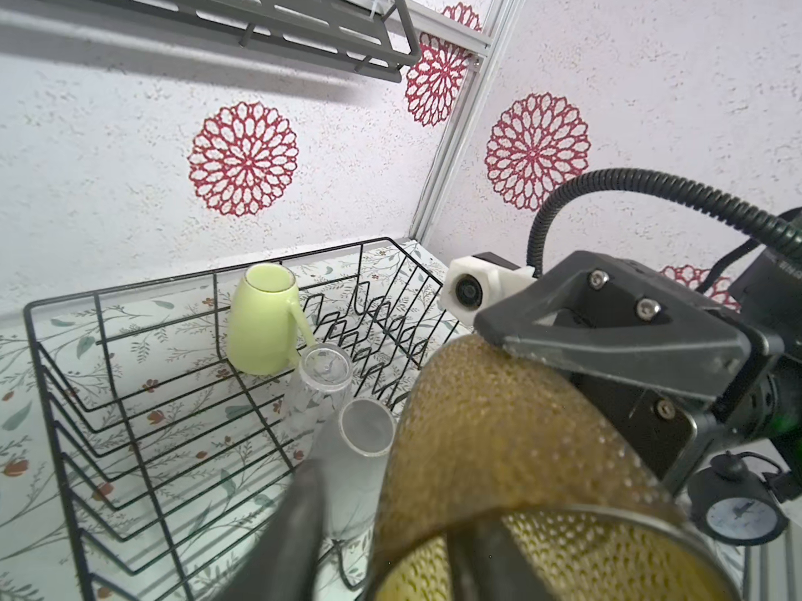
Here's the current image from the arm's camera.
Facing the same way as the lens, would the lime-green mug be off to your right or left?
Left
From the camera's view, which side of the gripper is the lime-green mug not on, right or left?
Right
